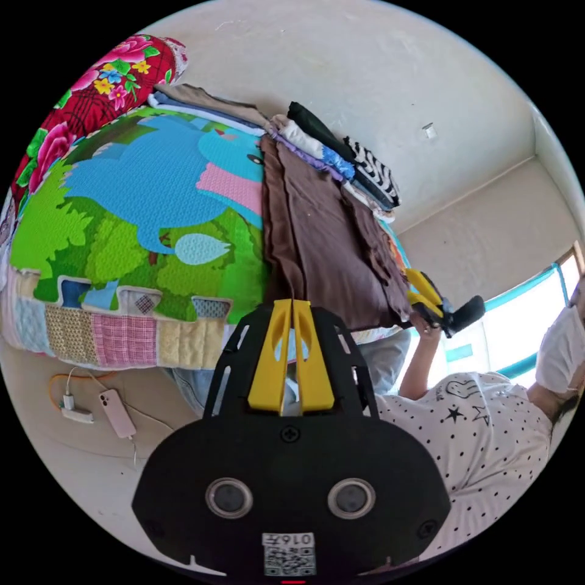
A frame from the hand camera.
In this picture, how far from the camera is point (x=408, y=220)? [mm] 1620
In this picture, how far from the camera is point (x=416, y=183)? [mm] 1095
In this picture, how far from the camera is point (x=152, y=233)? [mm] 152
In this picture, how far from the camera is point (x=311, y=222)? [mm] 369
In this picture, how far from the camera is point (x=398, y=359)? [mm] 579
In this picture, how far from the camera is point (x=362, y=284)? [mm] 407
